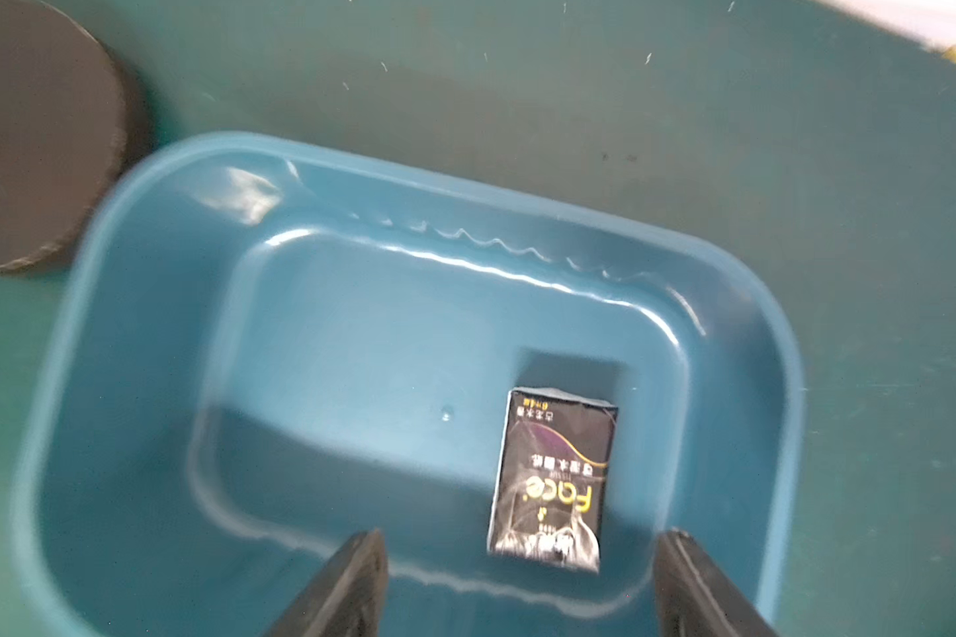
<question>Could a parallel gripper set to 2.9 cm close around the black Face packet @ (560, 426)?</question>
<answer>No.</answer>
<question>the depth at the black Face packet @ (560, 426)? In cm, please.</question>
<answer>18.5</answer>
